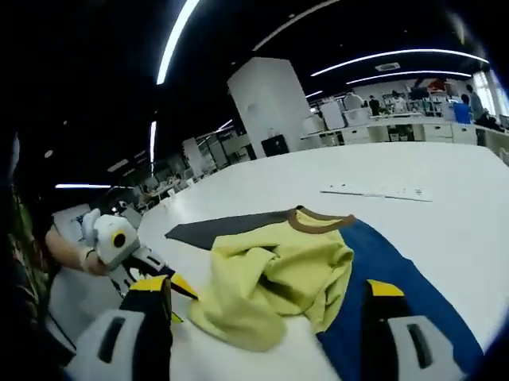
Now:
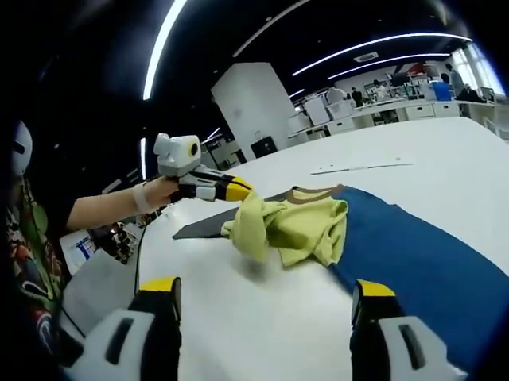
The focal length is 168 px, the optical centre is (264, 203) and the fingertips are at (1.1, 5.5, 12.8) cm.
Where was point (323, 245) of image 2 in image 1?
[315, 310]
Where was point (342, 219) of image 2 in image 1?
[345, 272]
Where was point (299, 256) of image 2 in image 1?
[290, 310]
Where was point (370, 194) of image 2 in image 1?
[383, 238]
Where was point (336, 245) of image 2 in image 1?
[331, 307]
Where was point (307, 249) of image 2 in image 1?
[300, 306]
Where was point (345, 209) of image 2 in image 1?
[351, 258]
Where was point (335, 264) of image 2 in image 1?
[322, 334]
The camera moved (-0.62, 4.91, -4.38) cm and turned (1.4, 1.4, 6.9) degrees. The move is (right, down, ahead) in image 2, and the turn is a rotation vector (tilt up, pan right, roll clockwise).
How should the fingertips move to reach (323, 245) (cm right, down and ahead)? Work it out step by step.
Match in image 1: (315, 310)
Lens distortion: too large to triangulate
Depth by eye ≈ 18.4 cm
Right of the camera ≈ 6.9 cm
Down from the camera ≈ 5.0 cm
Offset = (right, down, depth) - fingertips = (6.9, 5.0, 18.4) - (1.1, 5.5, 12.8) = (5.8, -0.5, 5.6) cm
Between the fingers? no
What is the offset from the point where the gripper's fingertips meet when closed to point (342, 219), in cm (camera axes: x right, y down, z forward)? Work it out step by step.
Match in image 1: (345, 272)
Lens distortion: too large to triangulate
Depth by eye ≈ 20.8 cm
Right of the camera ≈ 10.5 cm
Down from the camera ≈ 2.2 cm
Offset = (right, down, depth) - fingertips = (10.5, 2.2, 20.8) - (1.1, 5.5, 12.8) = (9.4, -3.3, 8.0) cm
Between the fingers? no
